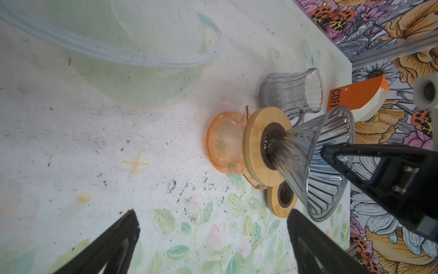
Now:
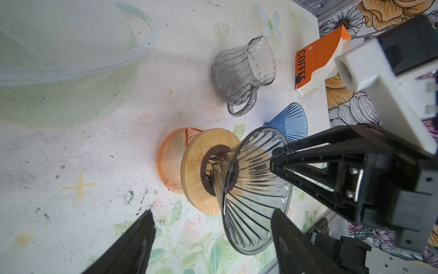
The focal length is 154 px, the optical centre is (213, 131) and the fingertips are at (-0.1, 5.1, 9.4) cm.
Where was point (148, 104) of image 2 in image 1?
[204, 104]
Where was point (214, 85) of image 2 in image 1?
[261, 102]
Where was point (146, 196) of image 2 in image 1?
[186, 189]
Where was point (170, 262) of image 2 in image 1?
[192, 263]
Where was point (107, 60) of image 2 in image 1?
[181, 58]
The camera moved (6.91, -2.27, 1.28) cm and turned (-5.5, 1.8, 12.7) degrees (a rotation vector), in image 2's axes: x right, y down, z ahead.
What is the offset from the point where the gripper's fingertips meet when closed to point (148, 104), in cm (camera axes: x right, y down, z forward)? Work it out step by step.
Same point in image 1: (204, 104)
Lens distortion: small
Corrected for the turn = (204, 104) rotated by (5.5, -1.8, -12.7) degrees = (191, 92)
Disparity in x = 191 - 148 = 43 px
Pixels from centre = 191 - 213 = -22 px
Depth = (focal length * move right - pixels from centre * move ahead) / disparity = (154 * 6.91 - (-22) * 1.28) / 43 = (1064.14 - (-28.16)) / 43 = 1092.3 / 43 = 25.4 cm
Right of the camera ~ -10.7 cm
Down from the camera ~ -4.2 cm
From the fingertips = (right, down, depth) - fingertips = (-10.7, -4.2, 25.4) - (-0.1, 5.1, 9.4) = (-10.6, -9.3, 16.0) cm
Between the fingers? no
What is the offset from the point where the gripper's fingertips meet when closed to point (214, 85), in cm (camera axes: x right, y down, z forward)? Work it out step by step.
Same point in image 1: (261, 102)
Lens distortion: small
Corrected for the turn = (261, 102) rotated by (5.5, -1.8, -12.7) degrees = (248, 77)
Disparity in x = 248 - 214 = 34 px
Pixels from centre = 248 - 213 = 35 px
Depth = (focal length * move right - pixels from centre * move ahead) / disparity = (154 * 6.91 - 35 * 1.28) / 34 = (1064.14 - 44.8) / 34 = 1019.34 / 34 = 30.0 cm
Right of the camera ~ 0.2 cm
Down from the camera ~ -8.4 cm
From the fingertips = (right, down, depth) - fingertips = (0.2, -8.4, 30.0) - (-0.1, 5.1, 9.4) = (0.3, -13.5, 20.6) cm
Between the fingers? no
